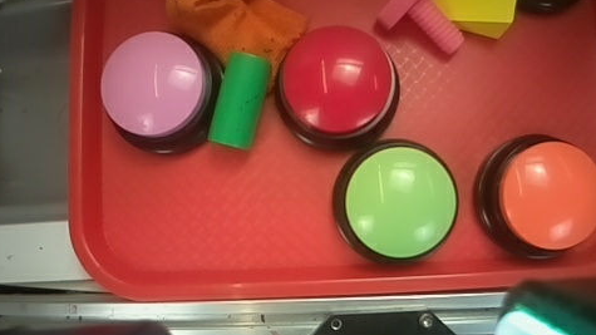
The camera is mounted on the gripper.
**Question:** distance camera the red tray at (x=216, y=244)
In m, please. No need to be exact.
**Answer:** It's roughly 0.29 metres from the lens.

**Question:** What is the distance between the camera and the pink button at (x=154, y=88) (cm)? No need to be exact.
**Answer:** Somewhere near 26 centimetres.

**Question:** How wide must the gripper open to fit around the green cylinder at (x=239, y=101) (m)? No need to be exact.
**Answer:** I'd put it at 0.03 metres.

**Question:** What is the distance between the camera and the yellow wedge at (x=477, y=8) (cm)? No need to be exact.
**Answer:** That's 28 centimetres.

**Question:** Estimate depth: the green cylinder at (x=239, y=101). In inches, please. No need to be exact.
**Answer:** The green cylinder at (x=239, y=101) sits about 10 inches away.

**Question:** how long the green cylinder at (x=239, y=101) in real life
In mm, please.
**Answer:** I'd say 59 millimetres.

